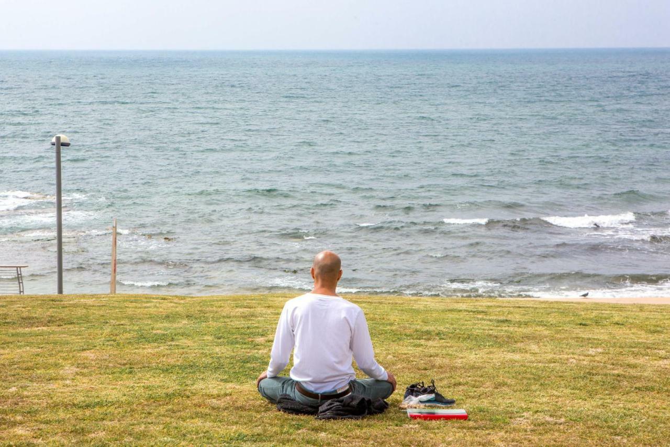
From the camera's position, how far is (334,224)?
31859 mm

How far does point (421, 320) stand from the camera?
1089 cm

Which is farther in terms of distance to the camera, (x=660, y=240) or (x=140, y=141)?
(x=140, y=141)

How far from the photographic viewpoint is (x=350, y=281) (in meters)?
23.8

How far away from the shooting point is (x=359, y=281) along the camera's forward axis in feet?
78.4

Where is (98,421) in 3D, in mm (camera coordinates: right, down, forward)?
(-2031, 1692, 5723)

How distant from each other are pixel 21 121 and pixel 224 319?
2649 inches

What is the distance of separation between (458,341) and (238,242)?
2075 cm

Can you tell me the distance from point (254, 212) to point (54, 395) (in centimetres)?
2838

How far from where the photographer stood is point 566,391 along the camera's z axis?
6816 millimetres

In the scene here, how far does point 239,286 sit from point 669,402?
18.0m

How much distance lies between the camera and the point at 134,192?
1531 inches

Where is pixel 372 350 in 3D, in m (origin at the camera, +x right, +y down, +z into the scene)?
(0.32, 1.07, 5.65)

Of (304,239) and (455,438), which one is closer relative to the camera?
(455,438)

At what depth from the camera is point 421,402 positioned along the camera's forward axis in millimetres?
5973

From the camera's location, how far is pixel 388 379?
19.6 feet

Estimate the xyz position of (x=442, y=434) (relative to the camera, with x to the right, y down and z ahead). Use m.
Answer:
(0.86, 1.70, 5.38)

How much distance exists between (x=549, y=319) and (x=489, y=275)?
1316 cm

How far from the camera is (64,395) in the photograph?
21.0 feet

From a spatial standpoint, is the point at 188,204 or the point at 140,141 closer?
the point at 188,204

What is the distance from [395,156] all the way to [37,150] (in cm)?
2794

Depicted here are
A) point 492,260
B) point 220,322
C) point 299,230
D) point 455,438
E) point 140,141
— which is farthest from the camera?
point 140,141

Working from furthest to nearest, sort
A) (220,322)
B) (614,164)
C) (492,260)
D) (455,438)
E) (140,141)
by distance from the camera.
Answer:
1. (140,141)
2. (614,164)
3. (492,260)
4. (220,322)
5. (455,438)
